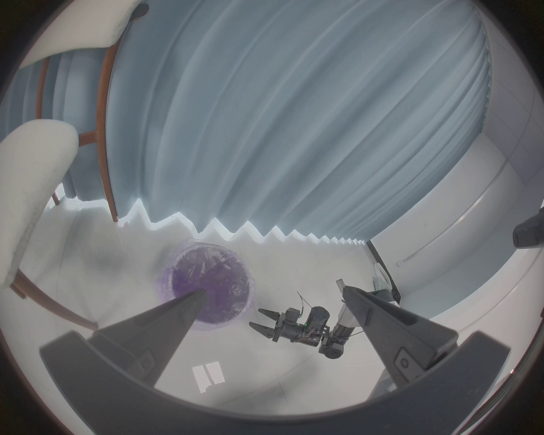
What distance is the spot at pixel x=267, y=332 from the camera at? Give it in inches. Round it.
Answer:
14 inches
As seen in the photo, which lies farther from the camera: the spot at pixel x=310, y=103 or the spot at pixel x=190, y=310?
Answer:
the spot at pixel x=310, y=103
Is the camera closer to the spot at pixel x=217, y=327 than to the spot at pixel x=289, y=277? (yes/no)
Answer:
yes
